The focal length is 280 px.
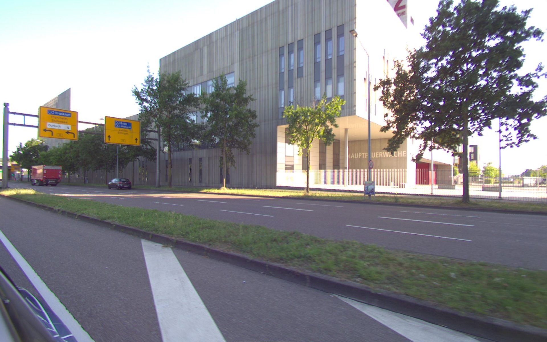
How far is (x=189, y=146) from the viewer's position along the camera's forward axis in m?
38.7

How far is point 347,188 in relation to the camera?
31970mm

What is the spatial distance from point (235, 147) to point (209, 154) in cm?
1064

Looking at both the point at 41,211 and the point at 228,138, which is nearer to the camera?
the point at 41,211

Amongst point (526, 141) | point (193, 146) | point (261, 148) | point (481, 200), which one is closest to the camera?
point (526, 141)

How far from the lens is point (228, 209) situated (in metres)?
13.2

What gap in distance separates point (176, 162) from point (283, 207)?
1383 inches

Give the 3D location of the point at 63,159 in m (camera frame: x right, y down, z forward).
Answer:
(-42.70, -2.13, 58.98)

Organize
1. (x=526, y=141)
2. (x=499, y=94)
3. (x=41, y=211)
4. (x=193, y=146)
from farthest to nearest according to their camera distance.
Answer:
(x=193, y=146), (x=499, y=94), (x=526, y=141), (x=41, y=211)

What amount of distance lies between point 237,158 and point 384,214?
26606mm

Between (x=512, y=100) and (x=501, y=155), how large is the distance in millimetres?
8229

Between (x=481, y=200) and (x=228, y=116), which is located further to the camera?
(x=228, y=116)

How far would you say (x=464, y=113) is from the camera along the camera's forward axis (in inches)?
607

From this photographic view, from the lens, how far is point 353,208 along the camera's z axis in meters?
15.1

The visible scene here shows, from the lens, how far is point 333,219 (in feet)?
33.9

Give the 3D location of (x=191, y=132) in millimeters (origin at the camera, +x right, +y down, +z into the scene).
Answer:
(-8366, -3986, 30680)

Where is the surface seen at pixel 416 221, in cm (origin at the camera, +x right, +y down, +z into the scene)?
(523, 177, 1009)

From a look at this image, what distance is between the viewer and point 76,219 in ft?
31.2

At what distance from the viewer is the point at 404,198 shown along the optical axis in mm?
20472

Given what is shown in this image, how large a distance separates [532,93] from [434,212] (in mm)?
7560

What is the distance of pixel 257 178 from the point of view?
34580mm

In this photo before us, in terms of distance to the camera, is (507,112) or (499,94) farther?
(499,94)

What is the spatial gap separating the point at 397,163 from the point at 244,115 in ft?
85.2
